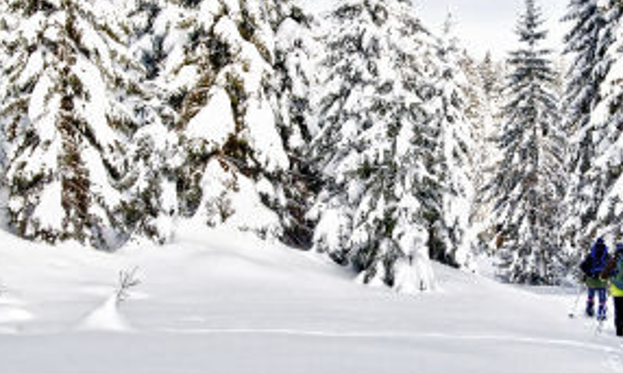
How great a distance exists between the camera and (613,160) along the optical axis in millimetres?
19377

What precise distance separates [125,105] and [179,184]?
160 inches

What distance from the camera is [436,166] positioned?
95.5 feet

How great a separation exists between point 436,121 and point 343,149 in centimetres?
603

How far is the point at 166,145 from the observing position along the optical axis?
26.2 meters

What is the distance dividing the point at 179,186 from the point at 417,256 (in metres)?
8.07

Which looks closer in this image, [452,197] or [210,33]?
[210,33]

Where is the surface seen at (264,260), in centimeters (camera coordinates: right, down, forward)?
(-132, 219, 2467)

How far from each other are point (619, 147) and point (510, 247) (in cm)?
2030

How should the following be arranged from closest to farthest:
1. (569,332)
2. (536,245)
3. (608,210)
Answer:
(569,332), (608,210), (536,245)

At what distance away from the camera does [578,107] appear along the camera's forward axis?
2917 cm

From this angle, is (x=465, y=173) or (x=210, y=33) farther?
(x=465, y=173)

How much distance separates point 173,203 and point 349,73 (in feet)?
24.5

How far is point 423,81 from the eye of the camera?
29146 millimetres

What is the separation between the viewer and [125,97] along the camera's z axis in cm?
2991

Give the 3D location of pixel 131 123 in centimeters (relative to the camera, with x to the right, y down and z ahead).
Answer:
(-569, -209, 2701)

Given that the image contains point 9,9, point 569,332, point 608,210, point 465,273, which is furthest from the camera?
point 465,273

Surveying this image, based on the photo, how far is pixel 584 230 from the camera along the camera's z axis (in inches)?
1044

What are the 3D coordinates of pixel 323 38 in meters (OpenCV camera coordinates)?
(0.53, -6.17, 33.15)

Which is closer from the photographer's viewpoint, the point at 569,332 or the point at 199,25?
the point at 569,332

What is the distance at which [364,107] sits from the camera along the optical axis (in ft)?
83.4

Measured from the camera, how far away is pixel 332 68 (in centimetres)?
2957

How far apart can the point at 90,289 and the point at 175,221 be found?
5.83m
